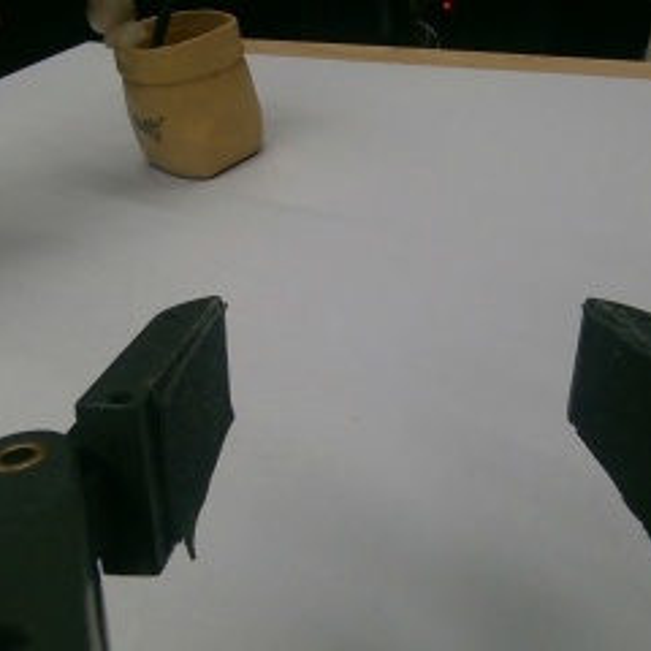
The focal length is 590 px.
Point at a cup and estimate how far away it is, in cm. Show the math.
Pixel: (188, 88)
Opposite edges: (129, 111), (252, 78)
Span in pixels = √((252 − 129)² + (111 − 78)²) = 127 px
Real span ≈ 7.4 cm
Distance = focal length × real span / span in pixels = 590 × 7.4 / 127 = 34.4 cm
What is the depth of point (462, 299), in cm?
24.2
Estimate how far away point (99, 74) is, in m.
0.546
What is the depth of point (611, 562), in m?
0.154
